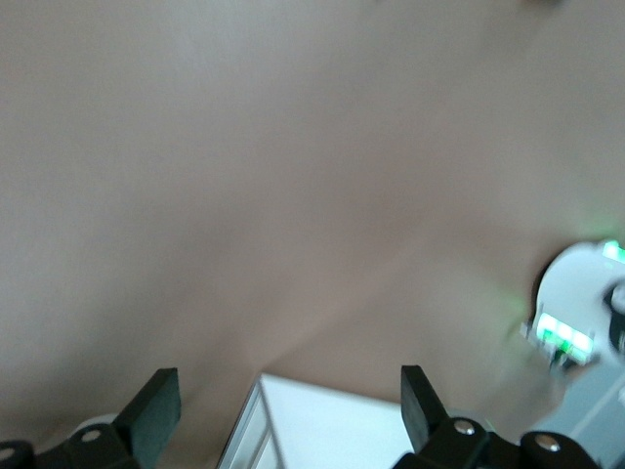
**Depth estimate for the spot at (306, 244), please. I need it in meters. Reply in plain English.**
The distance between the lens and the spot at (306, 244) is 0.455 m.

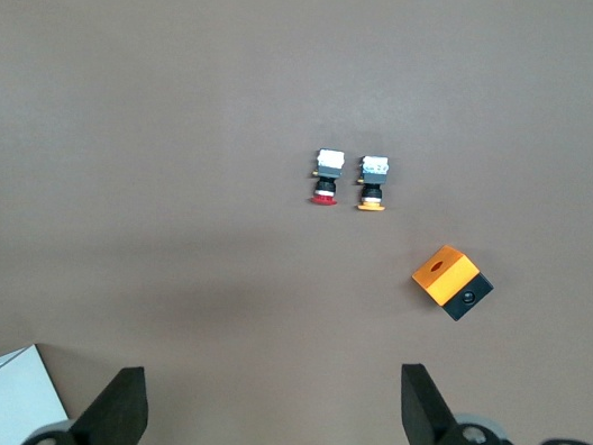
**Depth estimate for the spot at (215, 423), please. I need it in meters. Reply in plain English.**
The distance between the lens and the spot at (215, 423) is 0.696 m.

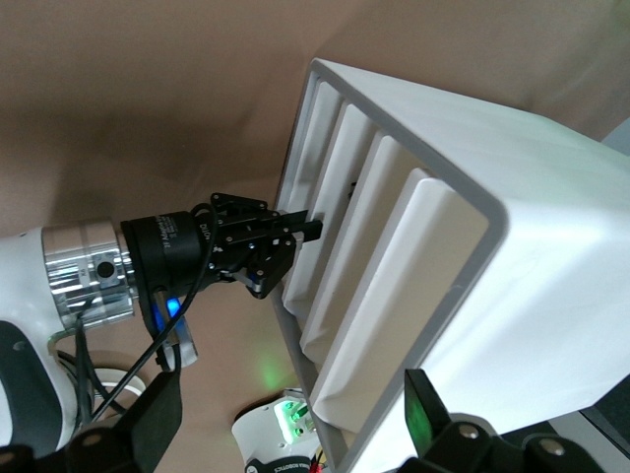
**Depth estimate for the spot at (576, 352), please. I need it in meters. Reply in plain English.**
The distance between the lens and the spot at (576, 352) is 0.294 m.

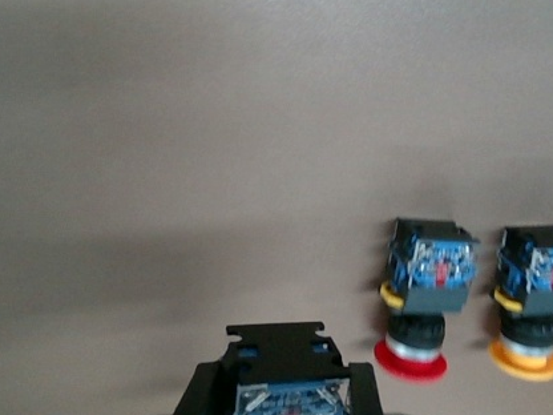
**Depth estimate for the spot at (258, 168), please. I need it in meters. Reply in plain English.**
The distance between the lens and the spot at (258, 168) is 0.232 m.

